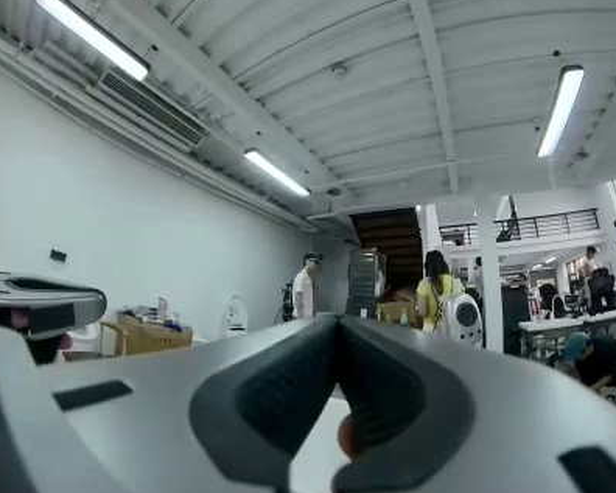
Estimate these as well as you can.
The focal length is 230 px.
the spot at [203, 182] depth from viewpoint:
3.32 metres
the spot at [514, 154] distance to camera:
2.07 metres
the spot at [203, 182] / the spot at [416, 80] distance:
3.10 metres
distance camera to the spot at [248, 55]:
1.56 metres
